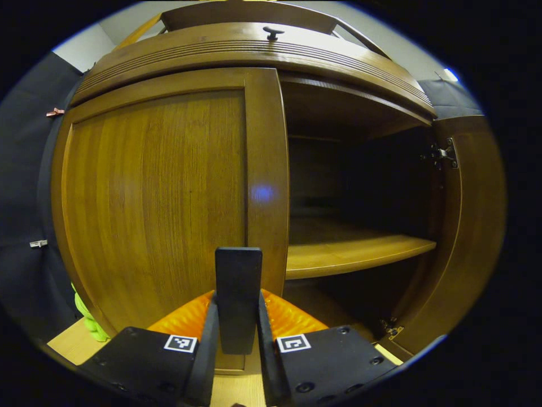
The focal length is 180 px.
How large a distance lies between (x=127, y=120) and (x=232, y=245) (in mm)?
172

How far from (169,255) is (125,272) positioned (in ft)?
0.220

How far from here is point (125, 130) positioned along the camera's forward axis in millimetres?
118

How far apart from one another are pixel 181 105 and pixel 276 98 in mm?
85

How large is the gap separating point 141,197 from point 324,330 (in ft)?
0.571

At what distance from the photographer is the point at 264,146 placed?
138 mm

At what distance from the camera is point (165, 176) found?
13.0cm

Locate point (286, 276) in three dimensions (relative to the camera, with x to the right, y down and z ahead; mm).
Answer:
(18, 80, 164)

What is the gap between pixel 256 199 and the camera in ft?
0.458

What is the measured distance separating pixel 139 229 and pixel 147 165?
0.067 metres

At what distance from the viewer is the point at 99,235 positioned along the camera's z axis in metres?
0.122

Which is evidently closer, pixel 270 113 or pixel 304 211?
pixel 270 113

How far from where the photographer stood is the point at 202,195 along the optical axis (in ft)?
0.449

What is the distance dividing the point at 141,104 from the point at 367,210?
19.60 inches

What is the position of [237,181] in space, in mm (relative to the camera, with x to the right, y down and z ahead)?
(-26, -20, 140)

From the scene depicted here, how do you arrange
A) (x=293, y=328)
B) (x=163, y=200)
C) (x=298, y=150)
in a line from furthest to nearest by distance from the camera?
(x=298, y=150) → (x=163, y=200) → (x=293, y=328)

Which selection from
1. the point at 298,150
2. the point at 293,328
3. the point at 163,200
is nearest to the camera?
the point at 293,328

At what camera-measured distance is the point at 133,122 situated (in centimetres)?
11.9

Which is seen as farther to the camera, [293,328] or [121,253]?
[121,253]

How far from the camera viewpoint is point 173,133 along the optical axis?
0.419ft

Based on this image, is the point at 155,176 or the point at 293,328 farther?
the point at 155,176

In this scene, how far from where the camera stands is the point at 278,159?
5.51 inches

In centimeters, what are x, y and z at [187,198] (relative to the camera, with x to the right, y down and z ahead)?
(-6.7, -0.5, 13.5)
